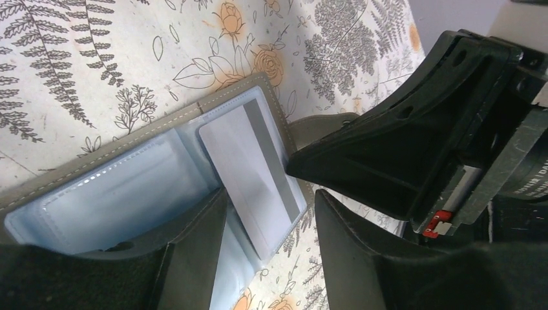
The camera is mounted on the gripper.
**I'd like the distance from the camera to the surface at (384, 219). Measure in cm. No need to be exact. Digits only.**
30

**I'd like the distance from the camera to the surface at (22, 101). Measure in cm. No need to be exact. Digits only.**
10

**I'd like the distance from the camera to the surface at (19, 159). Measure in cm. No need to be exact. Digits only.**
10

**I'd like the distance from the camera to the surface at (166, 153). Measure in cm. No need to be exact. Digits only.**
13

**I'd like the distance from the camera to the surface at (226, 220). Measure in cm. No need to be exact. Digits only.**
15

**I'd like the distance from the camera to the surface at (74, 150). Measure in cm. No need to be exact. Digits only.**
11

